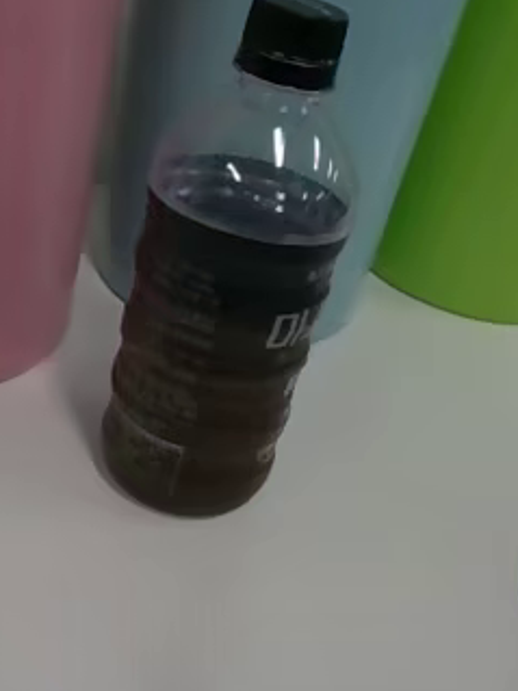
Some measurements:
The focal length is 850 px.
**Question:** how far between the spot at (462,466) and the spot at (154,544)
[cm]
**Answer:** 15.3 centimetres

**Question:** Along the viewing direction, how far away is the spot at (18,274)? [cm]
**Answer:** 33.6 centimetres

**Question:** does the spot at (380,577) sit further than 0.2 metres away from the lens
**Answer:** yep

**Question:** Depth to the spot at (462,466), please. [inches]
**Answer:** 15.2 inches

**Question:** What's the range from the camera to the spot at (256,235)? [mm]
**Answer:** 255 millimetres

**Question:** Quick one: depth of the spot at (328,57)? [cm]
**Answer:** 24.7 centimetres

